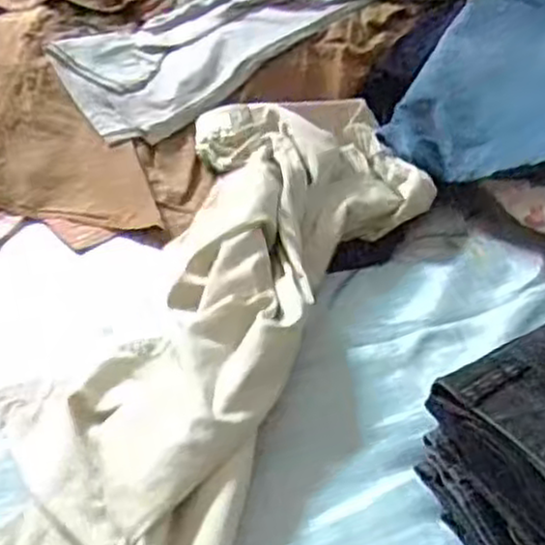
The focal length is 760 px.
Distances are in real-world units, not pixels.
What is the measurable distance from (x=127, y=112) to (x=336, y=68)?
24.6cm

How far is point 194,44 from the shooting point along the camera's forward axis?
0.929 meters

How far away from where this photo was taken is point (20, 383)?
0.628 metres

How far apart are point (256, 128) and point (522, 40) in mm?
287

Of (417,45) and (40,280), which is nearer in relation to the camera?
(40,280)

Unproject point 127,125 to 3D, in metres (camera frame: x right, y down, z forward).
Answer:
(-0.164, -0.165, 0.870)

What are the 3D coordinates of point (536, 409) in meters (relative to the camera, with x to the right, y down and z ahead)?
(0.176, 0.091, 0.506)

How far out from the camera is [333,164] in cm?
77.3

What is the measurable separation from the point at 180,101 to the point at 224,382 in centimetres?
43.0

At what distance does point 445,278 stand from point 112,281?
324 mm

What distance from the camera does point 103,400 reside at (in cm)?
60.5

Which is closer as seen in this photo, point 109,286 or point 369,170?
point 109,286

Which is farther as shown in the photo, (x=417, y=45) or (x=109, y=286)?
(x=417, y=45)

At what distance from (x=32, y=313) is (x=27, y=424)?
0.428ft

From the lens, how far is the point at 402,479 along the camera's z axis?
0.582 metres

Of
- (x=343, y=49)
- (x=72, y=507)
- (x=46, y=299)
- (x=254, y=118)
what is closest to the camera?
(x=72, y=507)

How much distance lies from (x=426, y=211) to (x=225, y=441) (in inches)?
14.31

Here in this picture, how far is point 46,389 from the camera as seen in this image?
0.621m

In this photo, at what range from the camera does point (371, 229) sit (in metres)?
0.771

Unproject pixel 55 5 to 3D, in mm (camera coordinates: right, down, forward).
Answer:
(-271, -331, 974)

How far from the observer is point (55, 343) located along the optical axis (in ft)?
2.168

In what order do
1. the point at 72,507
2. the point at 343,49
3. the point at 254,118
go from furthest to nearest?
the point at 343,49 > the point at 254,118 > the point at 72,507
